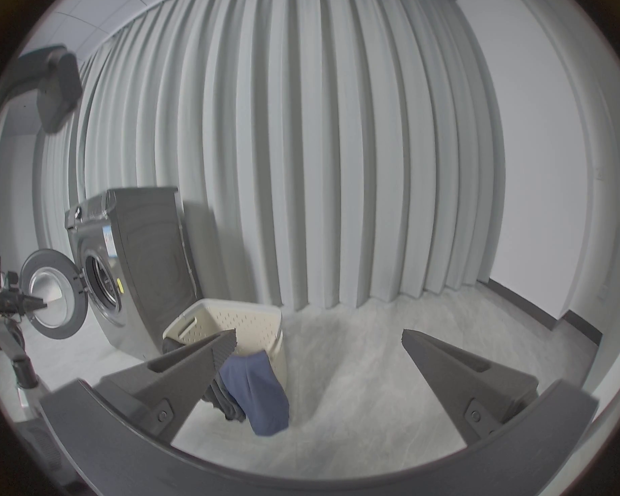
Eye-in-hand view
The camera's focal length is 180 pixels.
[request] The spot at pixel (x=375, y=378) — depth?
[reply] About 0.632 metres.
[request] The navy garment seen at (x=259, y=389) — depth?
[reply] About 0.365 metres.
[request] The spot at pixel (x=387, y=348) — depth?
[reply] About 0.787 metres.
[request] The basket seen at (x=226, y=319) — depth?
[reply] About 0.671 metres.
